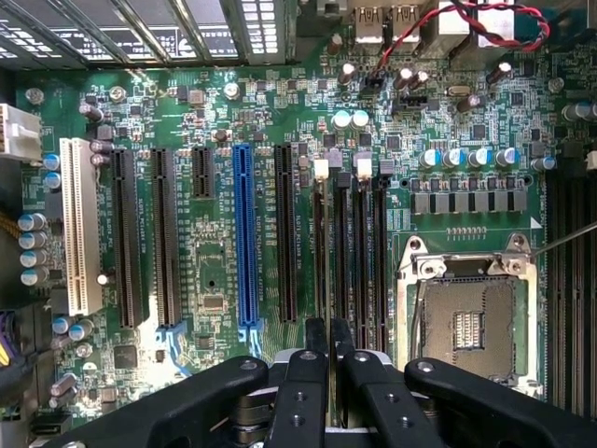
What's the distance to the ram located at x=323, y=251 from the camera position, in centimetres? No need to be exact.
19 cm
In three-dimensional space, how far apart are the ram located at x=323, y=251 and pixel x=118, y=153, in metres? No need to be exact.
0.11 m
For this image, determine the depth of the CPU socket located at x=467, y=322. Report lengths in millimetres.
197 mm
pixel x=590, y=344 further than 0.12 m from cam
yes
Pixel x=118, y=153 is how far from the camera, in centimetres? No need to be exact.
18 cm
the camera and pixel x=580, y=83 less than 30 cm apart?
yes
